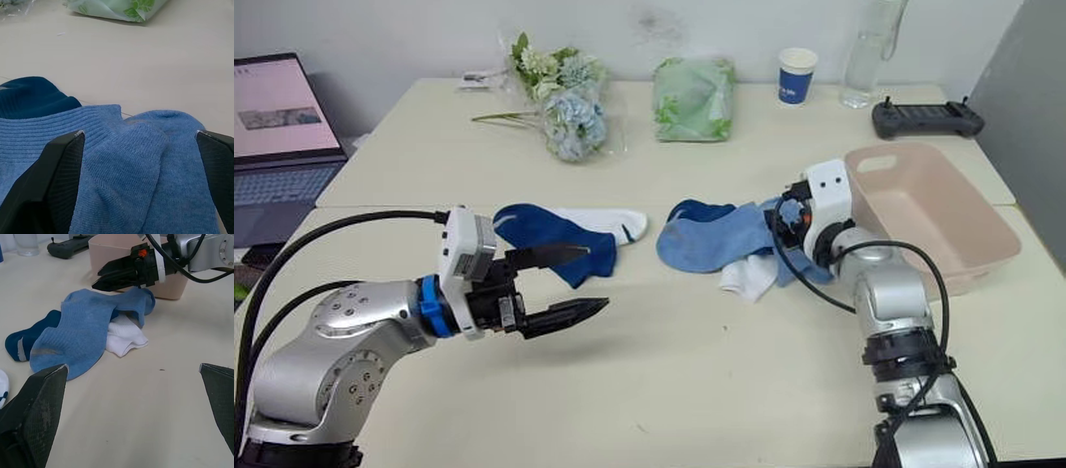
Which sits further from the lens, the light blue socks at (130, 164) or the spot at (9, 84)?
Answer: the spot at (9, 84)
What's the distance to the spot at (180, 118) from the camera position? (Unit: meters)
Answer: about 0.175m
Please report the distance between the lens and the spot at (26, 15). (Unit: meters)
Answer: about 0.349m
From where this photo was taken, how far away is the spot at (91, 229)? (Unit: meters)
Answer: about 0.108m
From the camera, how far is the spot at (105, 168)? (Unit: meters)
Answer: about 0.130m
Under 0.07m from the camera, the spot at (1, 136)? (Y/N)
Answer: N
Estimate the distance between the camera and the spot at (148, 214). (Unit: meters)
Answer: about 0.121m
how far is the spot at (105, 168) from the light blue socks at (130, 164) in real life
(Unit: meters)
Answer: about 0.015m
